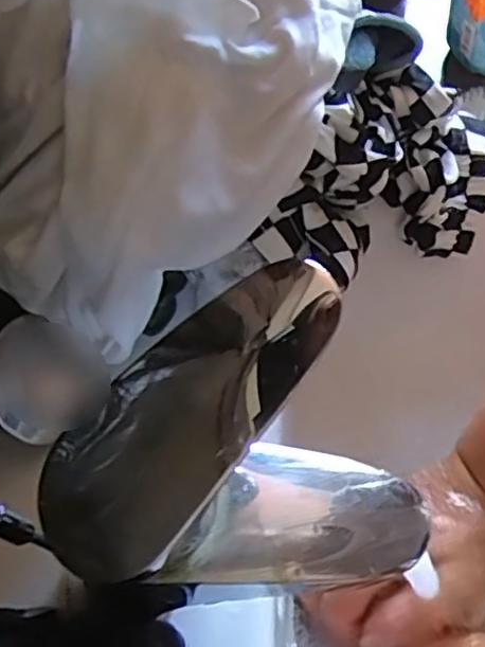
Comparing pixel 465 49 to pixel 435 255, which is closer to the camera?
pixel 435 255

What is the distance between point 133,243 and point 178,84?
69 mm

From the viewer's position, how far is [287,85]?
0.296 metres

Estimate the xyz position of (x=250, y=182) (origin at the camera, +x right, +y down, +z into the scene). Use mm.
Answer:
(3, -63, 298)

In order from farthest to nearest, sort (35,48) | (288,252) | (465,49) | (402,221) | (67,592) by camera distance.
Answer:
(465,49)
(402,221)
(288,252)
(35,48)
(67,592)

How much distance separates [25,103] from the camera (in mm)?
279

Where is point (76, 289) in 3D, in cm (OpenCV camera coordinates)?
(-7.3, -1.6, 31.1)

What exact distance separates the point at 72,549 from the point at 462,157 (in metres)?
0.308

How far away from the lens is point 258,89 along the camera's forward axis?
0.292 m

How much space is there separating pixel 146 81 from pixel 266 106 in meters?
0.054

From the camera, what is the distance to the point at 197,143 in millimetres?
284

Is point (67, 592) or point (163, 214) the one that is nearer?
point (67, 592)

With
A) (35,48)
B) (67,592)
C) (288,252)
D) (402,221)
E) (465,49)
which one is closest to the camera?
(67,592)

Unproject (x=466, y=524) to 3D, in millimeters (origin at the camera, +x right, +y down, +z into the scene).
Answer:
(112, 100, 348)

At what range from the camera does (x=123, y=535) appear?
0.257 metres

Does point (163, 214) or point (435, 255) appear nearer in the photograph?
point (163, 214)

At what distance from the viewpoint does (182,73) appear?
0.916 feet

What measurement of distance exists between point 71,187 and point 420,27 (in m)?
0.584

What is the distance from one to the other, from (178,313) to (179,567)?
15.4 cm

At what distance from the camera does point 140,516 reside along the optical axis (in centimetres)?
25.7

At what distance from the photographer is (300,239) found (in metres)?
0.382

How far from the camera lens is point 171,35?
10.74 inches

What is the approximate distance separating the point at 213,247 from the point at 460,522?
18.6cm
